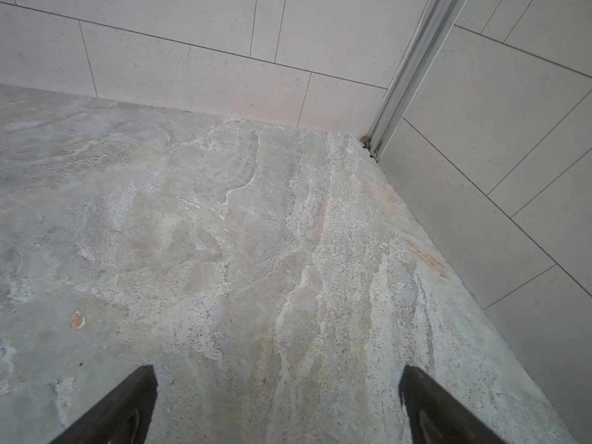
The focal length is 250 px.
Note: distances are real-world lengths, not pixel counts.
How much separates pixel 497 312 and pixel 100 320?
392 millimetres

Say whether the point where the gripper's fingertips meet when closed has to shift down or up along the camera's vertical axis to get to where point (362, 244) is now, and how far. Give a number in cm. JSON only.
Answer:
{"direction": "up", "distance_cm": 3.1}

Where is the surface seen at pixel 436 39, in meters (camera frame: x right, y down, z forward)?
(0.213, -0.262, 0.411)

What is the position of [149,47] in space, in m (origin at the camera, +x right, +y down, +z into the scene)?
(-0.207, -0.229, 0.348)

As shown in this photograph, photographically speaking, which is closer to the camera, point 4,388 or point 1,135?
point 4,388

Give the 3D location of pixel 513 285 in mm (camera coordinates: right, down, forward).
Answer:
(241, 67, 293)

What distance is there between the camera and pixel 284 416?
146 millimetres

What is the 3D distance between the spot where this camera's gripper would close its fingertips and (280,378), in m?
0.080

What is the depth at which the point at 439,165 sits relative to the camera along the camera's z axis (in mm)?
390

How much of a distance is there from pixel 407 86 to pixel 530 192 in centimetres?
26.0

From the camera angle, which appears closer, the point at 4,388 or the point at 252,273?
the point at 4,388

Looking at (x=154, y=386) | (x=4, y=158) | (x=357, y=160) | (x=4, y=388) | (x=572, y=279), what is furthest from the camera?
(x=357, y=160)

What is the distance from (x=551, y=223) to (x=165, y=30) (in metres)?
0.507

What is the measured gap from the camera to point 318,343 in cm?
18.4

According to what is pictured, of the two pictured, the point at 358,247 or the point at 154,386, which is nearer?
the point at 154,386

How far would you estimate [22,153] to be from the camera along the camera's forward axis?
228mm

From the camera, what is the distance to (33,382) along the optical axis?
0.122 meters

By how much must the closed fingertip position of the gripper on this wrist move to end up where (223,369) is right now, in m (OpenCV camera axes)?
(-0.039, 0.034, 0.062)

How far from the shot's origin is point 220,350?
161 millimetres

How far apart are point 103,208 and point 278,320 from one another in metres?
0.179

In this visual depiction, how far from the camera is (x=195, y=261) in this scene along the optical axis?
0.202 m

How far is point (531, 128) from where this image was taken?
291 mm

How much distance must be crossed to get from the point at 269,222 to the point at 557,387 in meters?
0.314

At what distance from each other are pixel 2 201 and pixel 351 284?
0.301 m

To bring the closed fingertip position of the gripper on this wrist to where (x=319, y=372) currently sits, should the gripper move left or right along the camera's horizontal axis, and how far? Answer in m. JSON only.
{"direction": "right", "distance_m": 0.023}

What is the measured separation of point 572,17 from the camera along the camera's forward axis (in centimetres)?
27.1

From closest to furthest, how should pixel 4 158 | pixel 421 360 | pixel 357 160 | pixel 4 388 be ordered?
1. pixel 4 388
2. pixel 421 360
3. pixel 4 158
4. pixel 357 160
